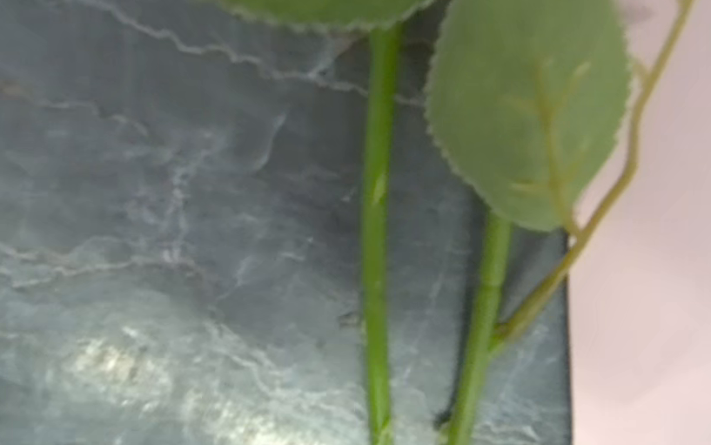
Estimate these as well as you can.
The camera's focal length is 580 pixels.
From the viewpoint of this photo, point (214, 268) is 0.116 meters away.
From where the picture was taken, point (253, 135) is about 0.110 meters away.
The distance between the camera and point (501, 154) comes out to 0.093 meters.
By my estimate, point (377, 97) is 0.110 meters from the camera.
The actual distance between point (501, 154) and point (253, 135) is close to 0.046 meters.
In this image, the depth of point (24, 219) is roughly 0.111 meters.
The range from the camera to point (487, 371) is 0.126 meters.
